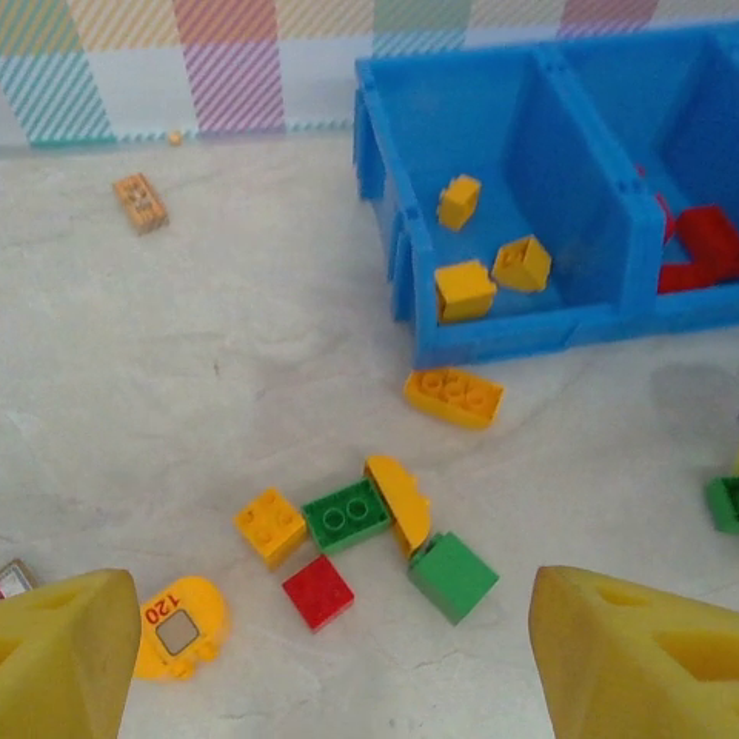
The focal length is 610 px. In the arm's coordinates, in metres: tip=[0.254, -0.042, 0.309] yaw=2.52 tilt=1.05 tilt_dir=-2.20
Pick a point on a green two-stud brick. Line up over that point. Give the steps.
Green two-stud brick: at (448, 573)
Spot straight below the gripper: (324, 730)
Offset right in the picture ≈ 0.071 m
Offset up in the picture ≈ 0.076 m
Picture right, in the arm's axes = (cos(yaw), sin(yaw)) = (cos(2.52), sin(2.52)) = (-0.813, 0.582)
Picture up, in the arm's axes = (-sin(yaw), cos(yaw)) = (-0.582, -0.813)
Move = offset right × picture right + offset up × picture up = 0.071 × (-0.813, 0.582) + 0.076 × (-0.582, -0.813) = (-0.102, -0.020) m
Target = tip + move = (0.254, -0.042) + (-0.102, -0.020) = (0.152, -0.062) m
Distance to move = √((-0.102)² + (-0.020)²) = 0.104 m
Lined up before moving (within 0.02 m)? 0.104 ≥ 0.02, so no
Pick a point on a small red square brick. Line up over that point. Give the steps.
Small red square brick: at (317, 591)
Spot straight below the gripper: (324, 730)
Offset right in the picture ≈ -0.004 m
Offset up in the picture ≈ 0.069 m
Picture right, in the arm's axes = (cos(yaw), sin(yaw)) = (cos(2.52), sin(2.52)) = (-0.813, 0.582)
Picture up, in the arm's axes = (-sin(yaw), cos(yaw)) = (-0.582, -0.813)
Move = offset right × picture right + offset up × picture up = -0.004 × (-0.813, 0.582) + 0.069 × (-0.582, -0.813) = (-0.037, -0.058) m
Target = tip + move = (0.254, -0.042) + (-0.037, -0.058) = (0.217, -0.100) m
Distance to move = √((-0.037)² + (-0.058)²) = 0.069 m
Lined up before moving (within 0.02 m)? 0.069 ≥ 0.02, so no
